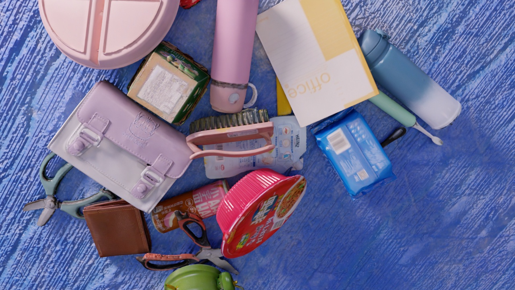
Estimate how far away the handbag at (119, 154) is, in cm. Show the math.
Opposite edges: (73, 111), (174, 182)
Actual span across the line of sight: about 21.0 cm
Span in pixels = sqrt((174 - 73)^2 + (182 - 111)^2) = 123 px
Focal length: about 370 px
Depth = focal length * actual span / span in pixels = 370 * 21.0 / 123 = 63.2 cm
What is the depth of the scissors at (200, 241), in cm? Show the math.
Opposite edges: (136, 258), (228, 262)
Actual span across the line of sight: about 17.5 cm
Span in pixels = sqrt((228 - 136)^2 + (262 - 258)^2) = 92 px
Depth = focal length * actual span / span in pixels = 370 * 17.5 / 92 = 70.4 cm
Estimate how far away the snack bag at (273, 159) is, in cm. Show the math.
Opposite edges: (202, 148), (306, 141)
Actual span across the line of sight: about 18.9 cm
Span in pixels = sqrt((306 - 202)^2 + (148 - 141)^2) = 104 px
Depth = focal length * actual span / span in pixels = 370 * 18.9 / 104 = 67.2 cm
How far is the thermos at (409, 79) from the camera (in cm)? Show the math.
Opposite edges: (359, 37), (451, 123)
Actual span across the line of sight: about 22.1 cm
Span in pixels = sqrt((451 - 359)^2 + (123 - 37)^2) = 126 px
Depth = focal length * actual span / span in pixels = 370 * 22.1 / 126 = 64.9 cm
